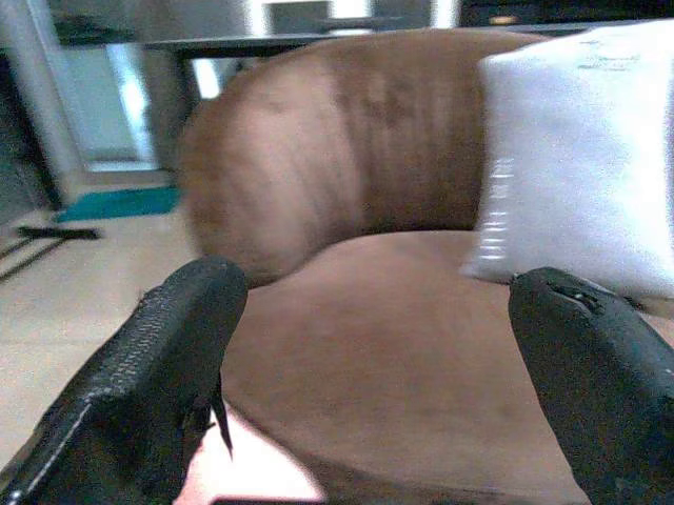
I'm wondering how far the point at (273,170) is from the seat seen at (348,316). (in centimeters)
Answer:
I'd say 26.1 centimeters.
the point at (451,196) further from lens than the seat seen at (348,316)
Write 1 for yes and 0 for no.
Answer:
1
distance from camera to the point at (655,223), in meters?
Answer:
I'd estimate 0.549 meters.
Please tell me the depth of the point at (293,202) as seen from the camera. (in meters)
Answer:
Depth: 0.707 meters.
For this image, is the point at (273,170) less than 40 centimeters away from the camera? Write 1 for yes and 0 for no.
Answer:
0
